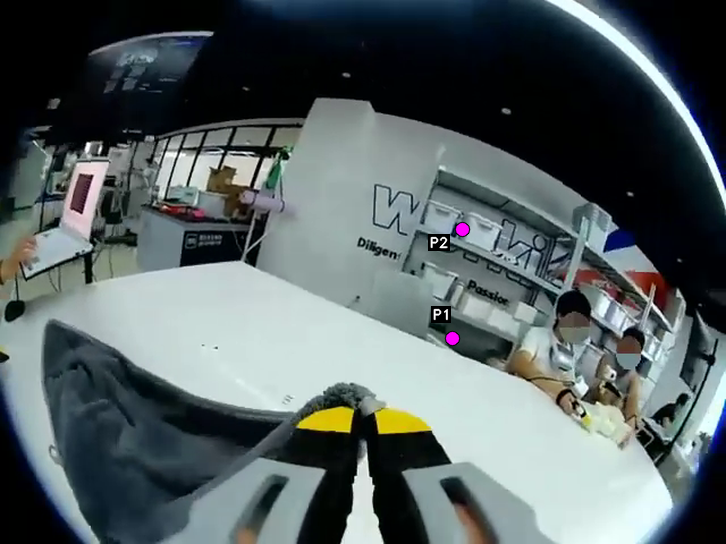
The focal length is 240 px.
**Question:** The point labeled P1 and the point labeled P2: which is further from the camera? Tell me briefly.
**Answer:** The point labeled P1 is the more distant one.

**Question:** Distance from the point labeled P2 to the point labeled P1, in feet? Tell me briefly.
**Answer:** That's roughly 3.8 feet.

